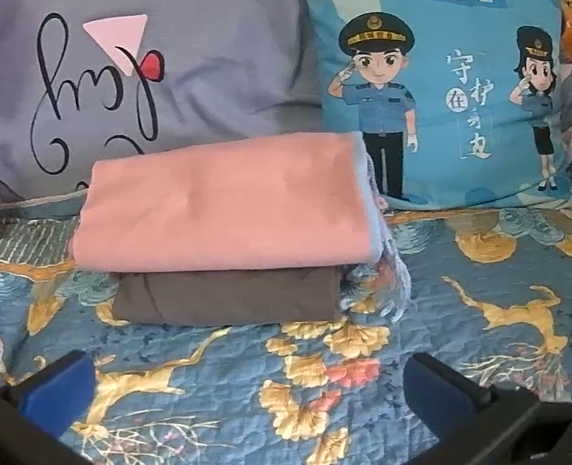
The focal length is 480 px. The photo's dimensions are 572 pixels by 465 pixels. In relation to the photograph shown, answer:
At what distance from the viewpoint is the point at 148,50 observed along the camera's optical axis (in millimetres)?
674

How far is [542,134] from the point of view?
0.623 meters

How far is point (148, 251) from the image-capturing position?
45.2cm

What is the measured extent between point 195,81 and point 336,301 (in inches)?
16.26

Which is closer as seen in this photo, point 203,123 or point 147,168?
point 147,168

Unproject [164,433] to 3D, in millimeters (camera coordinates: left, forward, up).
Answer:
(107, 403, -181)

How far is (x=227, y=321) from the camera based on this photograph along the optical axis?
484 mm

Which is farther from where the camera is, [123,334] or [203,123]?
[203,123]

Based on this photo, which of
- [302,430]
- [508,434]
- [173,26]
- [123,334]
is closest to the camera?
[508,434]

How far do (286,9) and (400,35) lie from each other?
6.82 inches

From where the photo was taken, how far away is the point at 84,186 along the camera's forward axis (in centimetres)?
74.9

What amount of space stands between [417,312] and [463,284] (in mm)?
75

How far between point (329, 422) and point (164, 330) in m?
0.207

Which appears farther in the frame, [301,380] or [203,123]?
[203,123]

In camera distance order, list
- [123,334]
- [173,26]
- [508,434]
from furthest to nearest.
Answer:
[173,26] > [123,334] > [508,434]

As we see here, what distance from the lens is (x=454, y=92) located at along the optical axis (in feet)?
1.973

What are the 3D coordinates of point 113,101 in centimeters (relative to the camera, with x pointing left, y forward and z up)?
(26.3, 70.2, 20.4)

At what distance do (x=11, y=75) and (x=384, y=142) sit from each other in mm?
585

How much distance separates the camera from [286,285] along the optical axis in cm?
45.6

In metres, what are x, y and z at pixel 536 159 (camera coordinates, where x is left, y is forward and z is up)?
(-0.356, 0.622, 0.105)

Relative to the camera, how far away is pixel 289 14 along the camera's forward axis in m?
0.661

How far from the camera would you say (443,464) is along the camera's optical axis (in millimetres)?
69

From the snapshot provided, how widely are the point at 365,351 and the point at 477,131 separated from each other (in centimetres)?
33.9
